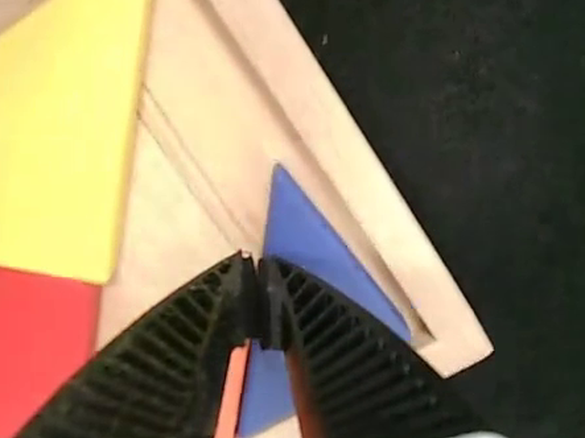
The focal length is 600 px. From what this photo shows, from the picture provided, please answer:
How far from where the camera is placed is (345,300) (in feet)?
0.372

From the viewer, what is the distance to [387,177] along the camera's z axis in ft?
0.406

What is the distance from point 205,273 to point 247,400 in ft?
0.127

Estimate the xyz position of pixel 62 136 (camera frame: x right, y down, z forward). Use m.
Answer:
(-0.044, -0.016, 0.116)

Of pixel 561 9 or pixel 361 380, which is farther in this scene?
pixel 561 9

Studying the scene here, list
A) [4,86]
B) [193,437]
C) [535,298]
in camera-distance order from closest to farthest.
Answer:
[193,437] → [4,86] → [535,298]

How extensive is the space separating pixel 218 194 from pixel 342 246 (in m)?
0.029

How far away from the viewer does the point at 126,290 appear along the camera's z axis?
0.134 m

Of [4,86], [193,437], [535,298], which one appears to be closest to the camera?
[193,437]

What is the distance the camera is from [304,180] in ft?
0.407

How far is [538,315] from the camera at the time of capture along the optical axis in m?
0.141

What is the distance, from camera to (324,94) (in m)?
0.116

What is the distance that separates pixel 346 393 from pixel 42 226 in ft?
0.231

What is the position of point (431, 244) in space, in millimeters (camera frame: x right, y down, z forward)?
(30, 6, 131)

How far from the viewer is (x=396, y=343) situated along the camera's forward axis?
0.337 ft

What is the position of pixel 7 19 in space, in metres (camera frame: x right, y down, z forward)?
(-0.051, -0.036, 0.106)

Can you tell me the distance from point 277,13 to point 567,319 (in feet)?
0.318

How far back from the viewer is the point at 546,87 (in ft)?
0.397

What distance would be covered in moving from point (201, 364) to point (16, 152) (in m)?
0.056

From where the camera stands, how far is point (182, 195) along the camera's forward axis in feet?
0.411

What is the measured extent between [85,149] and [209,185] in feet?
0.082

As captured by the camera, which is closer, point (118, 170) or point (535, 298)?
point (118, 170)
